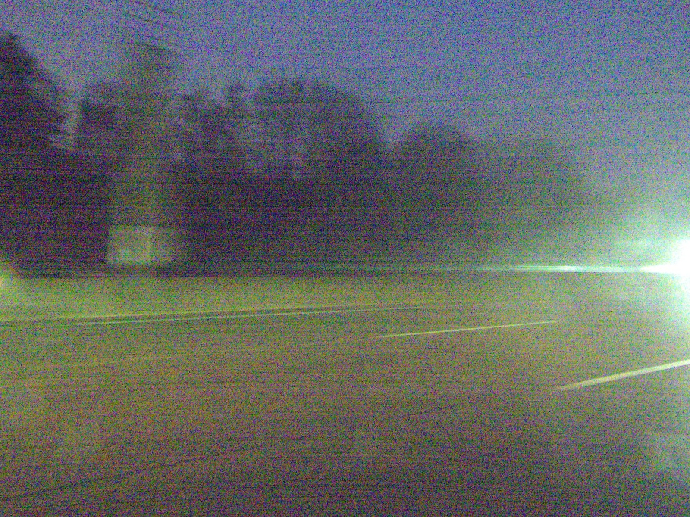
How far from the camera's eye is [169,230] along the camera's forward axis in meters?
12.0

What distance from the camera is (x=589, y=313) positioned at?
1250cm

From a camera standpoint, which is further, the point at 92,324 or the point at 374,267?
the point at 374,267

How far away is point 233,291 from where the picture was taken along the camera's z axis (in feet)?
39.9

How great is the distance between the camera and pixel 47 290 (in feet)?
32.6

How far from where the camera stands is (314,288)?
44.5 ft

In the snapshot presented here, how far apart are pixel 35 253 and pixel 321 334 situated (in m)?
31.9

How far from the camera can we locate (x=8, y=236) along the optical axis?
3215 centimetres

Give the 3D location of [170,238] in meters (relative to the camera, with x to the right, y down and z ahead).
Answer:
(-5.02, -0.56, 12.05)

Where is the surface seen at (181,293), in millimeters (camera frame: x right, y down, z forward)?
(-4456, 906, 11430)

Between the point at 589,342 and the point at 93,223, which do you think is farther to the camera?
the point at 93,223

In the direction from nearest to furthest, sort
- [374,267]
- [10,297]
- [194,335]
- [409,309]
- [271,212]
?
[194,335] < [10,297] < [409,309] < [374,267] < [271,212]

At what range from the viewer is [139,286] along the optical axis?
1093cm

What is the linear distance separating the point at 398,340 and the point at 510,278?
12.2 metres

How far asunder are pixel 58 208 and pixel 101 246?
6658mm

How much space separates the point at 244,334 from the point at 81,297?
4.98m

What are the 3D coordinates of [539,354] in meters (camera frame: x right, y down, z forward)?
(3.15, 1.51, 6.96)

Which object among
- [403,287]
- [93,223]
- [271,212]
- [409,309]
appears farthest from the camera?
[271,212]

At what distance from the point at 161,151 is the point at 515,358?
10231mm

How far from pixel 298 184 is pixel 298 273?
49.8 m

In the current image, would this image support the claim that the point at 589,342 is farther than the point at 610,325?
No

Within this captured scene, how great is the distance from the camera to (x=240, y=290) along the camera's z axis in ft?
40.4

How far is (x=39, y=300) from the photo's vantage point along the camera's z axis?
32.1 ft
